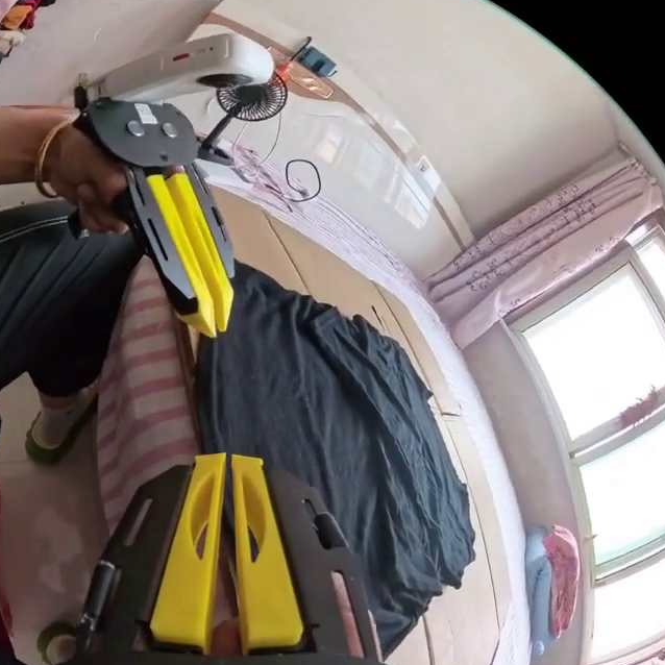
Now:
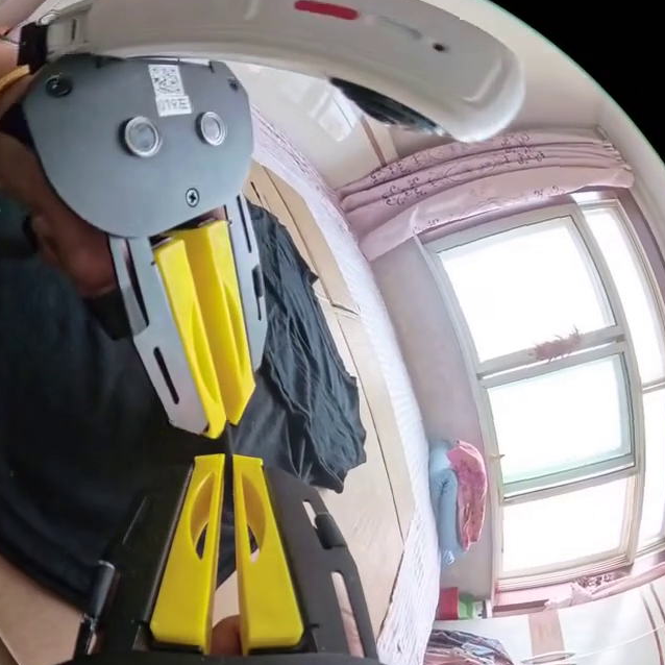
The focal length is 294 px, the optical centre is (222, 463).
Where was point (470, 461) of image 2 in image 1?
[564, 546]
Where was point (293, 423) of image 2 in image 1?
[432, 538]
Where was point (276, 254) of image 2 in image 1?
[404, 380]
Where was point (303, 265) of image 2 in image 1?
[421, 385]
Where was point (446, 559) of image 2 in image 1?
[537, 649]
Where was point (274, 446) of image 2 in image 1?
[420, 555]
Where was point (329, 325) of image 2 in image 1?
[443, 436]
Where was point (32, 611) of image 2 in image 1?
out of view
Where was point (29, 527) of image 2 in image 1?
hidden
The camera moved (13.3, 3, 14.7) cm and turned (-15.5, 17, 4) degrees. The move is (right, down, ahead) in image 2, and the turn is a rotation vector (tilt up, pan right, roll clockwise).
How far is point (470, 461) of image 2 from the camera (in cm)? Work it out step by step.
Match in image 1: (564, 546)
Lens distortion: too large to triangulate
Estimated depth ≈ 165.1 cm
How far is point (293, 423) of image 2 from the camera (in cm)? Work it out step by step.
Match in image 1: (432, 538)
Lens distortion: too large to triangulate
Estimated depth ≈ 42.9 cm
